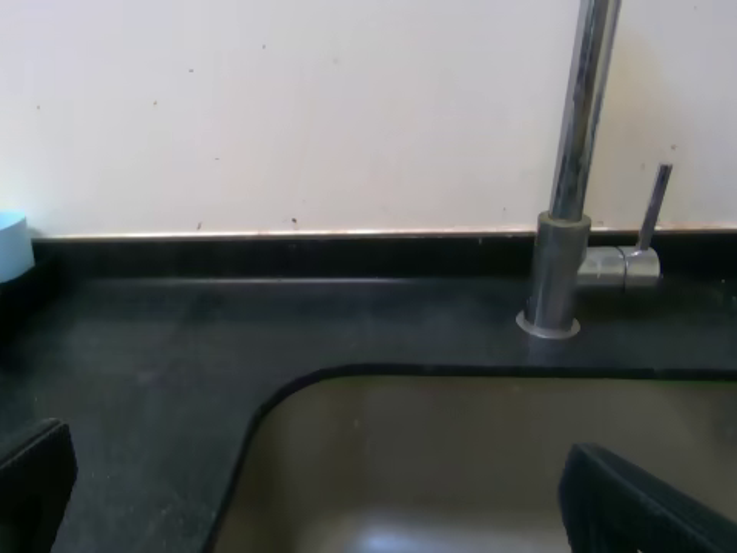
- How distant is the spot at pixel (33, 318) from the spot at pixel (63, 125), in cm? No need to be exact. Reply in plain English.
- The segment joining the spot at pixel (63, 125) and the spot at pixel (33, 318) has a length of 19 cm.
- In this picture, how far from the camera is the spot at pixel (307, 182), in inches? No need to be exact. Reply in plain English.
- The spot at pixel (307, 182) sits 19 in from the camera.
